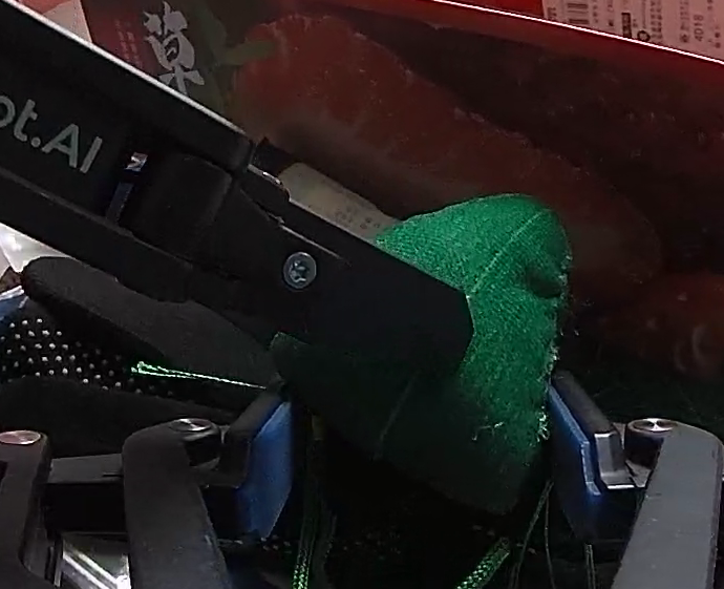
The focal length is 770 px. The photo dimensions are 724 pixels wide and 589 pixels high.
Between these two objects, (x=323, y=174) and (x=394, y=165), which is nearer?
(x=394, y=165)

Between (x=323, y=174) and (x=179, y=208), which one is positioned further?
(x=323, y=174)

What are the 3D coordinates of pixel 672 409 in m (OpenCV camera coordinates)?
(0.098, 0.039, 0.236)

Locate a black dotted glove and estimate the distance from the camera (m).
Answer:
(103, 343), 0.186 m

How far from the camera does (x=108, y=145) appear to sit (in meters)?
0.078

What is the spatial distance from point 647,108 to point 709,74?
0.020m

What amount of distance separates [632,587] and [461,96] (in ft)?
0.547

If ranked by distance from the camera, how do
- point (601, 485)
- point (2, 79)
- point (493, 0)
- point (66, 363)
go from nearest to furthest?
point (2, 79)
point (601, 485)
point (66, 363)
point (493, 0)

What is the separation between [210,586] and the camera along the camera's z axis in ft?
0.217

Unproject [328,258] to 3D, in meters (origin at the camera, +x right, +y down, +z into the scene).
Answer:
(-0.005, -0.005, 0.109)

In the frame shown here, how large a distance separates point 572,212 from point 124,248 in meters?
0.154

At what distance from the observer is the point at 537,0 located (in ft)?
1.353

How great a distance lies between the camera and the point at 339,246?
110 mm

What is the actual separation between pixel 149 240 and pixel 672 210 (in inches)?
5.80

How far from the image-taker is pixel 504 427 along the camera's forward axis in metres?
0.143

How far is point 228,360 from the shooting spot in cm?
18.4

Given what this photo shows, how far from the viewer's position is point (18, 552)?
68 millimetres

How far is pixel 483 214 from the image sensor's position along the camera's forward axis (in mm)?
165

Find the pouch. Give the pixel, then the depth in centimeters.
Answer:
(460,361), 14.0 centimeters
